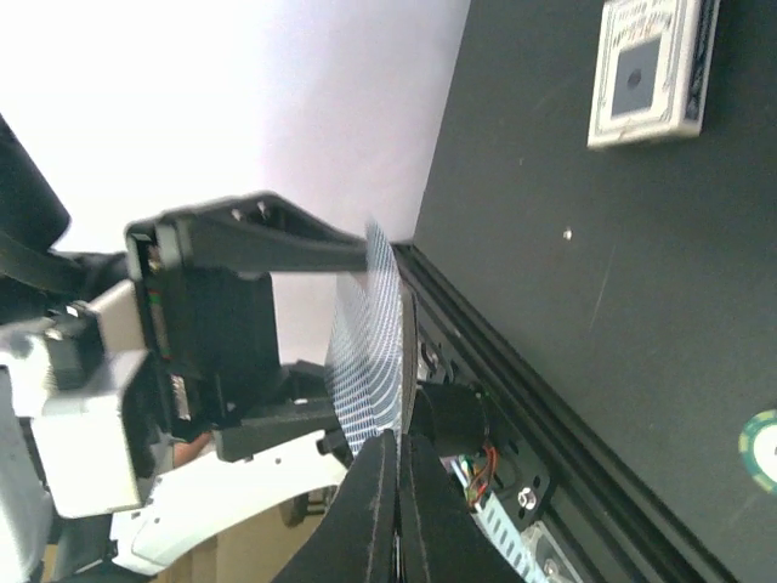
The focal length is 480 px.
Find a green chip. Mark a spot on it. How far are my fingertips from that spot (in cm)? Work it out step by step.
Where the fingertips would meet: pixel (397, 458), depth ≈ 9.6 cm
Green chip: pixel (759, 434), depth ≈ 22.1 cm
Ahead = object depth − fingertip depth = 22.1 − 9.6 = 12.5 cm
Right of the fingertips ≈ 17.4 cm
Down from the fingertips ≈ 3.3 cm
Distance = √(ahead² + right² + down²) = √(12.5² + 17.4² + 3.3²) = 21.7 cm
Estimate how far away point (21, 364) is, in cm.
13.6
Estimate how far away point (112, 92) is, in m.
0.50
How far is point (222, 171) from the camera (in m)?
0.57
